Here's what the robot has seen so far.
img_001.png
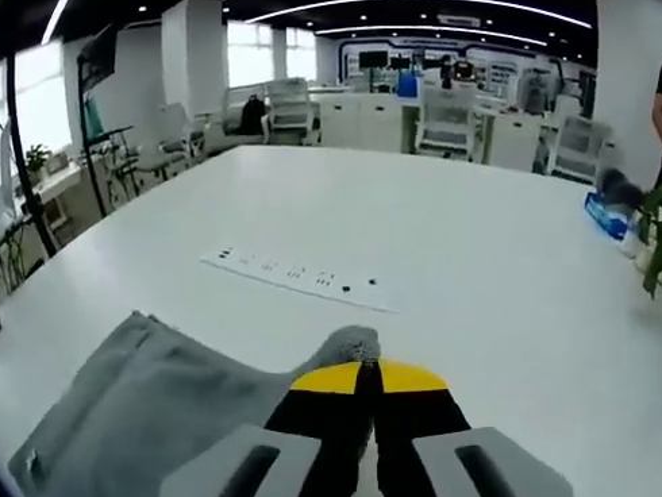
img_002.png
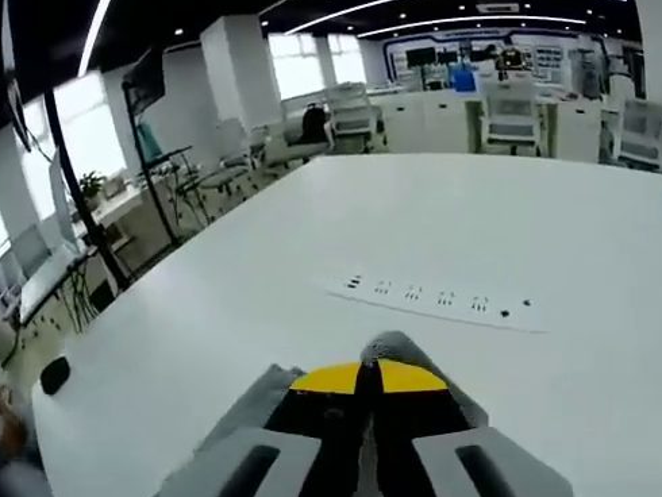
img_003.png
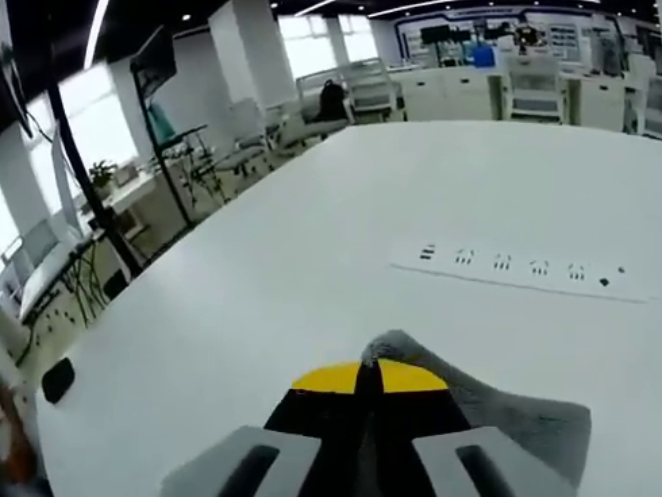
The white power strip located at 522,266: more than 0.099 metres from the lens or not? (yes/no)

yes

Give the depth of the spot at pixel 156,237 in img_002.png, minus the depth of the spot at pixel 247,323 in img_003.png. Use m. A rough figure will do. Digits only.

2.4

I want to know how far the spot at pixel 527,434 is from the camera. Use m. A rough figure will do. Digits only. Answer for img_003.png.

0.1

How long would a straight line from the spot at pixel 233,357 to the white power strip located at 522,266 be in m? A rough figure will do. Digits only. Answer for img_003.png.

0.3

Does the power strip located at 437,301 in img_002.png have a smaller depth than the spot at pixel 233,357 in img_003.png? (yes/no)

no

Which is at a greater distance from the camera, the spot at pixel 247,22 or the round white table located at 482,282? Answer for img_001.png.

spot at pixel 247,22

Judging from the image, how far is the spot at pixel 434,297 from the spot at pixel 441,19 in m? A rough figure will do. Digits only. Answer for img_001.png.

6.8

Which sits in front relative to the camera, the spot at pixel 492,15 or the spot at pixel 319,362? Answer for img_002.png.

spot at pixel 319,362

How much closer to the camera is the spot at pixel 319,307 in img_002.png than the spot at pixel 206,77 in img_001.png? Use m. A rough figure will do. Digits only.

3.1

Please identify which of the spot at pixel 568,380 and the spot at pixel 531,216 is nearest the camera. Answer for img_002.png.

spot at pixel 568,380

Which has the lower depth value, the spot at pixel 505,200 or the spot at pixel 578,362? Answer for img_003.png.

spot at pixel 578,362

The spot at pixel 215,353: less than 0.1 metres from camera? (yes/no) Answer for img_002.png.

no

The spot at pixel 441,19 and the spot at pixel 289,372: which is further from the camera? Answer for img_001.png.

spot at pixel 441,19

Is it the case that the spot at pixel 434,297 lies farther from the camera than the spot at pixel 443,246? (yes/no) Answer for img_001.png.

no

